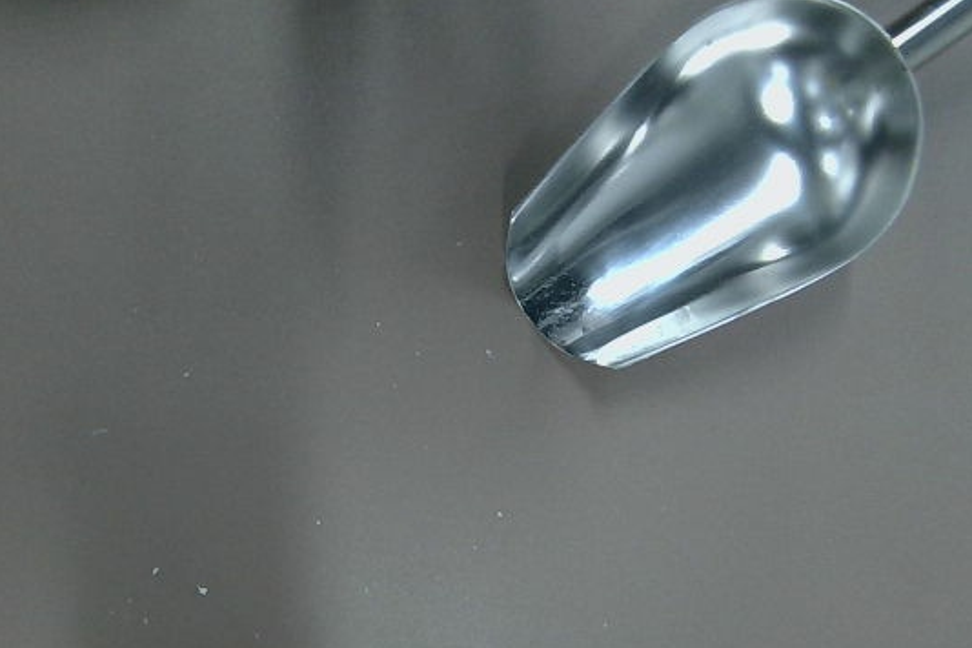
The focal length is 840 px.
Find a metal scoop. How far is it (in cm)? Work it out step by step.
Location: (730, 168)
Edge pixels: (674, 43), (867, 248)
Span in the image = √((867 − 674)² + (248 − 43)²) = 282 px
True span ≈ 10.0 cm
Depth = focal length × true span ÷ span in the image = 840 × 10.0 ÷ 282 = 29.8 cm
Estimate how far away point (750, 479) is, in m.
0.338
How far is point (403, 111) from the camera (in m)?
0.320
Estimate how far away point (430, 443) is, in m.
0.329
